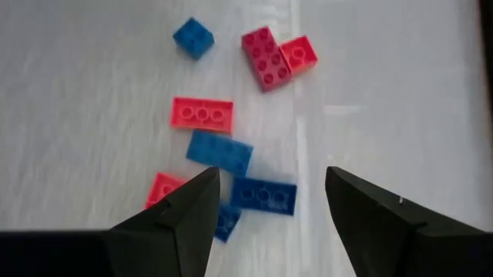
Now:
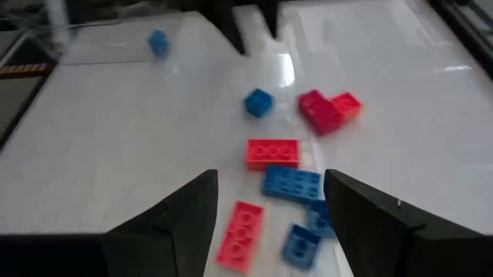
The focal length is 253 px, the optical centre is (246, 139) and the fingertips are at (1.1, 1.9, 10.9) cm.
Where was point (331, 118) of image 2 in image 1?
[278, 73]
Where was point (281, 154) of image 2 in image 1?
[212, 119]
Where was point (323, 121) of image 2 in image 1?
[268, 76]
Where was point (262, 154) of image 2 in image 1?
[190, 117]
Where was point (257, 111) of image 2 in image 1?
[191, 51]
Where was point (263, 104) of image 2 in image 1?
[197, 42]
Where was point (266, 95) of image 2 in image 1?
[203, 30]
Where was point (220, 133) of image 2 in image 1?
[145, 77]
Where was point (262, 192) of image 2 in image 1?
[187, 159]
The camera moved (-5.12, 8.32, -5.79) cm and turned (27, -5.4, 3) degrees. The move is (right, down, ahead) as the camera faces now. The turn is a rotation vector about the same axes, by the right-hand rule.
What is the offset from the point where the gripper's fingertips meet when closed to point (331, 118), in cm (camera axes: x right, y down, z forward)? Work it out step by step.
In image 1: (278, 73)
Lens distortion: small
With the camera's turn undone = (278, 73) rotated by (-27, 5.4, -3) degrees = (302, 192)
Parallax in y = 192 − 118 = 74 px
Pixels from centre = 192 − 139 = 53 px
Depth = (focal length × move down − pixels from centre × move ahead) / parallax = (253 × 8.32 − 53 × (-5.79)) / 74 = (2104.96 − (-306.87)) / 74 = 2411.83 / 74 = 32.6 cm
Right of the camera ≈ 11.1 cm
Down from the camera ≈ -2.8 cm
From the fingertips = (right, down, depth) − fingertips = (11.1, -2.8, 32.6) − (1.1, 1.9, 10.9) = (10.0, -4.7, 21.7) cm
Between the fingers? no
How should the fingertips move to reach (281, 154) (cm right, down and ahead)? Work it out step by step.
In image 1: (212, 119)
Lens distortion: small
With the camera's turn undone = (212, 119) rotated by (-27, 5.4, -3) degrees = (237, 245)
Parallax in y = 245 − 154 = 91 px
Pixels from centre = 245 − 139 = 106 px
Depth = (focal length × move down − pixels from centre × move ahead) / parallax = (253 × 8.32 − 106 × (-5.79)) / 91 = (2104.96 − (-613.74)) / 91 = 2718.7 / 91 = 29.9 cm
Right of the camera = (x − centre x) × depth / focal length = (281 − 246) × 29.9 / 253 = 4.1 cm
Down from the camera = (y − centre y) × depth / focal length = (154 − 139) × 29.9 / 253 = 1.8 cm
From the fingertips = (right, down, depth) − fingertips = (4.1, 1.8, 29.9) − (1.1, 1.9, 10.9) = (3.0, -0.1, 19.0) cm
Between the fingers? no
